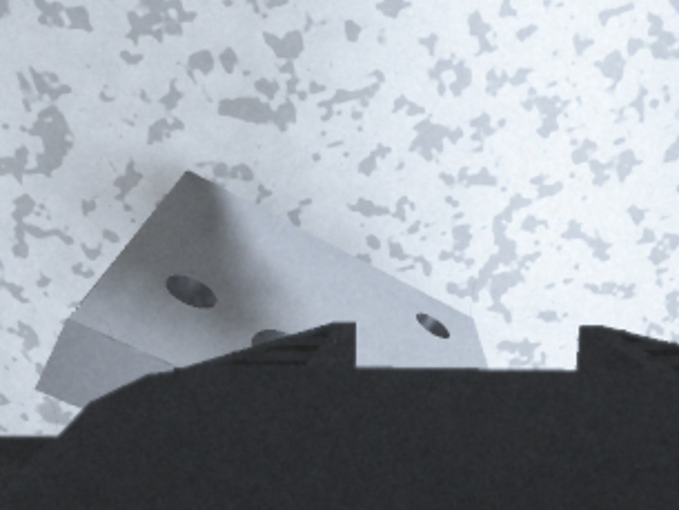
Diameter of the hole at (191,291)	0.6 in
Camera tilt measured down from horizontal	67 deg
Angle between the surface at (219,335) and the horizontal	90 deg
